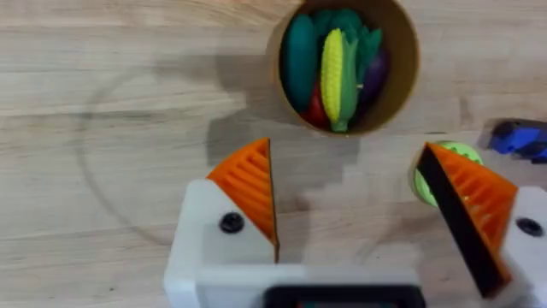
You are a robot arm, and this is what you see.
In the depth comparison of the spot at (x=436, y=24) and the dark green oval vegetable at (x=298, y=56), the closer one is the dark green oval vegetable at (x=298, y=56).
From the camera's viewpoint, the farther of the spot at (x=249, y=32) and the toy corn cob at (x=332, y=73) is the spot at (x=249, y=32).
Between the spot at (x=342, y=17) and the spot at (x=418, y=188), the nearer to the camera turns out to be the spot at (x=342, y=17).
Taking depth into account, the blue-purple bucket at (x=402, y=85) and the dark green oval vegetable at (x=298, y=56) are 111 mm apart.
Of the blue-purple bucket at (x=402, y=85) and the spot at (x=208, y=168), the camera is closer to the blue-purple bucket at (x=402, y=85).
distance from the toy corn cob at (x=332, y=73) to the spot at (x=249, y=32) is roughly 144 mm
